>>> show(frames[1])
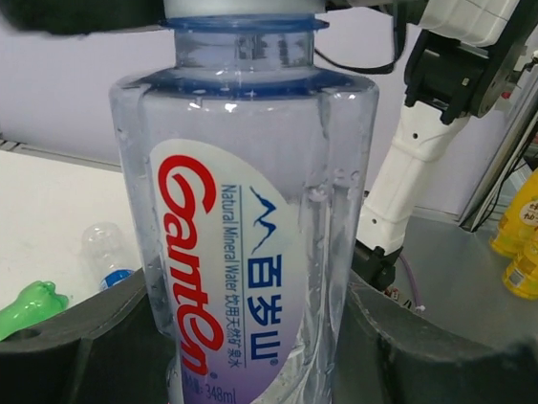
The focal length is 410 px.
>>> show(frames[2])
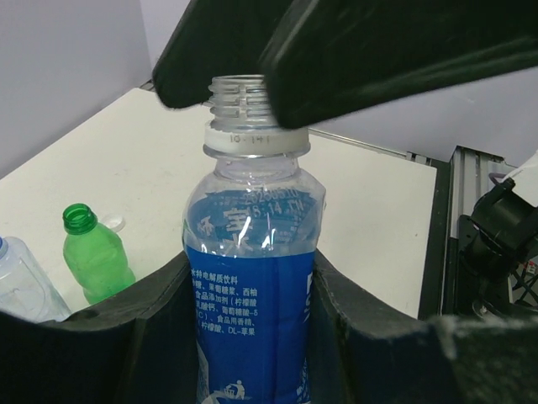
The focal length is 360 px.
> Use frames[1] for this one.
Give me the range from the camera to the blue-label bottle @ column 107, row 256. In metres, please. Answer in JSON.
{"value_m": 0.657}
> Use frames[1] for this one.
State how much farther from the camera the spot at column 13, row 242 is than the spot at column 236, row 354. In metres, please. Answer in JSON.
{"value_m": 0.578}
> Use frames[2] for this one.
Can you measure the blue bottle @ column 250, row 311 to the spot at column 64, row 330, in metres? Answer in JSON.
{"value_m": 0.068}
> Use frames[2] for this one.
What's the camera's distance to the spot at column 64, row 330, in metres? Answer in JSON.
{"value_m": 0.033}
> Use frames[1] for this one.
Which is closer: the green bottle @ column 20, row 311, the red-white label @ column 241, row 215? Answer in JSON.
{"value": "red-white label"}
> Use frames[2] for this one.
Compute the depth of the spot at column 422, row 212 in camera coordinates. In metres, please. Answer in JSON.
{"value_m": 0.619}
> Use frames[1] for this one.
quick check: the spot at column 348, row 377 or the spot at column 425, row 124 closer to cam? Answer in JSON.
{"value": "spot at column 348, row 377"}
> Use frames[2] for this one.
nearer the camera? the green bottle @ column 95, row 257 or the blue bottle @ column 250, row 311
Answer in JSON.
{"value": "blue bottle"}
